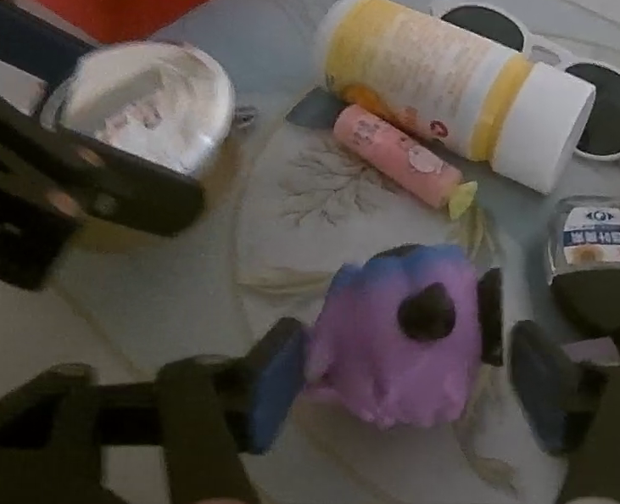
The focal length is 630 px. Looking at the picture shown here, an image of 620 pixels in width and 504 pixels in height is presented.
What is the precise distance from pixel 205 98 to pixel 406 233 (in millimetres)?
86

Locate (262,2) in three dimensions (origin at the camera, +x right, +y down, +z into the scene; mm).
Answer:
(-28, -130, 314)

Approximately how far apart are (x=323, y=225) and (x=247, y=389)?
13.1cm

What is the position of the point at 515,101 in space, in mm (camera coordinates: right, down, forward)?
(69, -51, 201)

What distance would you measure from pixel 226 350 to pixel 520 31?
7.10 inches

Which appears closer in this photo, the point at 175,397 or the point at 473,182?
the point at 175,397

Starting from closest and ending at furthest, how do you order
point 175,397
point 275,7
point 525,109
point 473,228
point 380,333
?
1. point 175,397
2. point 380,333
3. point 525,109
4. point 473,228
5. point 275,7

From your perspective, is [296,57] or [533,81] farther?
[296,57]

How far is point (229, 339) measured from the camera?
202 mm

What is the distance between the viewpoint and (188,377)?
9.3 cm

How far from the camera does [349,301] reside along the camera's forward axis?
5.28 inches

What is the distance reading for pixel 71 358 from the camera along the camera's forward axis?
0.656ft

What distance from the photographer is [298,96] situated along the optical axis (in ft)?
0.88

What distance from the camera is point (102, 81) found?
0.19 meters

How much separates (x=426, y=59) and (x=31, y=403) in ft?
0.59

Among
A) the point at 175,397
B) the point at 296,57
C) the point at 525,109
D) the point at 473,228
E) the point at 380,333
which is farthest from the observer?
the point at 296,57

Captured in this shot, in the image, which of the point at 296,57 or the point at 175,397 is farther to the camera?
the point at 296,57

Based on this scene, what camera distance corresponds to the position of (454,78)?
0.21 meters

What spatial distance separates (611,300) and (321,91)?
0.496 ft

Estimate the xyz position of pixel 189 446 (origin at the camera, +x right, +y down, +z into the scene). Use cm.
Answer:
(-1.5, 2.4, 7.4)

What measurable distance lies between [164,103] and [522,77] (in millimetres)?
120

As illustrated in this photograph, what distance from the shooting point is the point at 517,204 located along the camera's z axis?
8.92 inches

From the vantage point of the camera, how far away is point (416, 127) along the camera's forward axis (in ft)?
0.74
